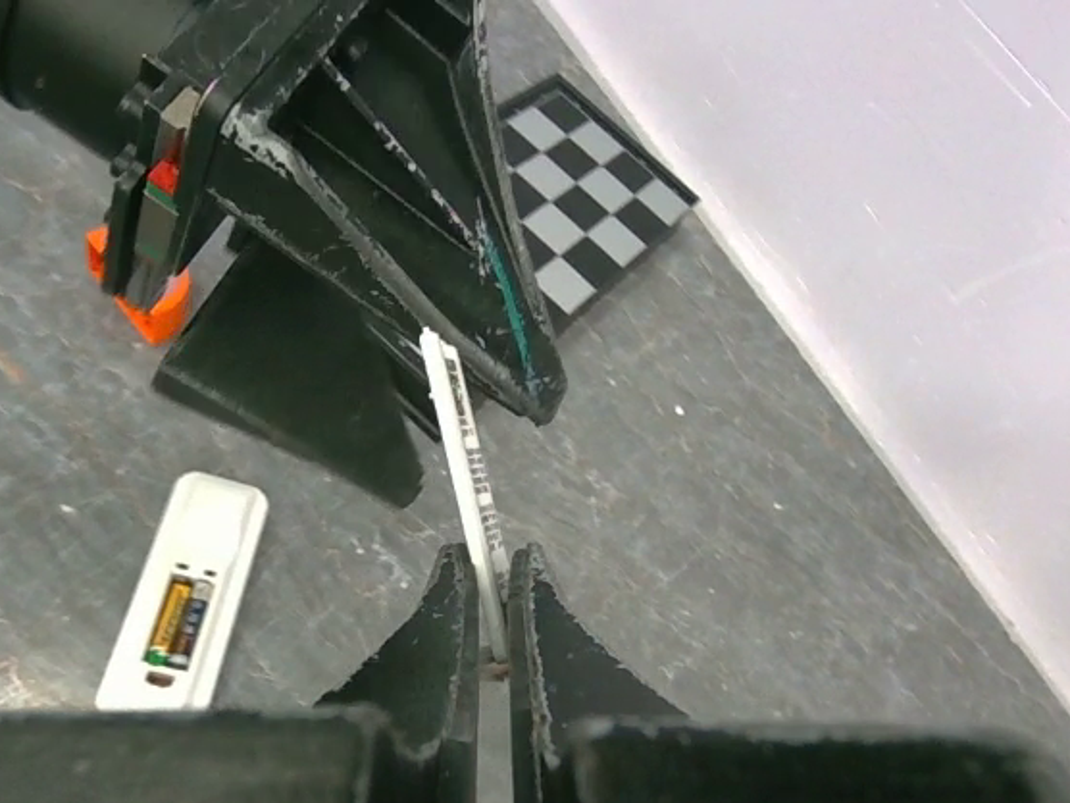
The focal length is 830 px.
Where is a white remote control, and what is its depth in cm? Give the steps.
Location: (168, 655)
Edge pixels: (137, 584), (236, 617)
Apparent span = sqrt((236 - 137)^2 + (617 - 584)^2) = 104 px
True span: about 5.0 cm
Depth = focal length * true span / apparent span = 830 * 5.0 / 104 = 39.9 cm
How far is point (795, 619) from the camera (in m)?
0.56
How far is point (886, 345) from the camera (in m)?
0.65
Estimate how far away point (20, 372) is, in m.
0.45
